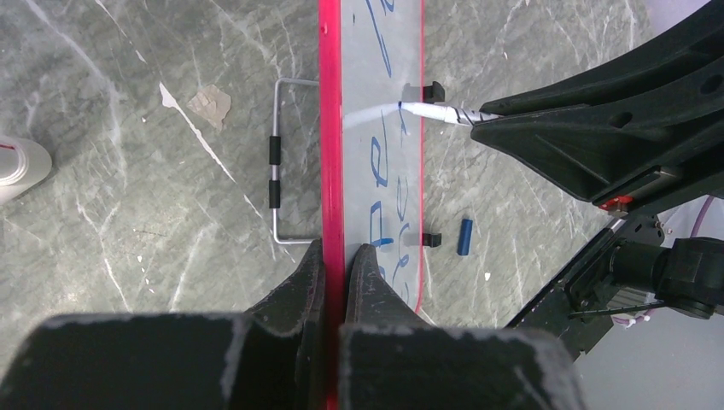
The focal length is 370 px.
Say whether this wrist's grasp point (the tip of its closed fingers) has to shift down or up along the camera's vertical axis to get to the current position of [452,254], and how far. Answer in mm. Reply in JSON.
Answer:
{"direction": "down", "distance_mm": 37}

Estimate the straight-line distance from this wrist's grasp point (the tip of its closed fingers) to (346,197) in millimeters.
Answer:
36

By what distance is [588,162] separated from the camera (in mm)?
200

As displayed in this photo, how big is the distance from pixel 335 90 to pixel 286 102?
9.70 inches

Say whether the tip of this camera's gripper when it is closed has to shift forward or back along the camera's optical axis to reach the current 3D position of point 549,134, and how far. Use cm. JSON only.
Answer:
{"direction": "forward", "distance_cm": 5.0}

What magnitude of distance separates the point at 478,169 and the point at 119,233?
0.365 metres

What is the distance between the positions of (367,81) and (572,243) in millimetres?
459

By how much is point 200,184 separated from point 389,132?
0.202m

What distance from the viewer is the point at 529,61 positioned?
1.466 ft

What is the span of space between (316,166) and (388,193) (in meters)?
0.179

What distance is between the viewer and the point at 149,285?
1.022ft

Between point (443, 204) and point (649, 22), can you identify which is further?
point (649, 22)

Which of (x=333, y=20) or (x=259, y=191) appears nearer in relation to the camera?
(x=333, y=20)

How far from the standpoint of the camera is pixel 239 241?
336 millimetres

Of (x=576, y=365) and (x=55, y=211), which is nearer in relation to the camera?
(x=55, y=211)

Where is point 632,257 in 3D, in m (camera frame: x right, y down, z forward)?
(0.358, 0.066, 0.481)

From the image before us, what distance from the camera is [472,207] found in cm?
43.0

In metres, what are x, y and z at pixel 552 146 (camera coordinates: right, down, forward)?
(0.107, -0.034, 0.204)

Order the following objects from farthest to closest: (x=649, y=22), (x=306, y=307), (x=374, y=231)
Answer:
1. (x=649, y=22)
2. (x=374, y=231)
3. (x=306, y=307)

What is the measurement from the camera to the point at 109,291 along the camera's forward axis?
30.1 cm

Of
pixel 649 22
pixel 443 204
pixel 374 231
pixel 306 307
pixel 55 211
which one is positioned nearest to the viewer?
pixel 306 307

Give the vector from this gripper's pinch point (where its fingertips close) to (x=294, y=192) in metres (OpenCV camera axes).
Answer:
(-0.057, -0.031, 0.202)

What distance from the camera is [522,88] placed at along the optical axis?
445 millimetres

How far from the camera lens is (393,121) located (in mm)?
203

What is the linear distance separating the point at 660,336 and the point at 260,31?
28.27 inches

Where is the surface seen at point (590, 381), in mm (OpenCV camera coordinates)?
(330, 250, 525)

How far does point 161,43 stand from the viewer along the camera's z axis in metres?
0.302
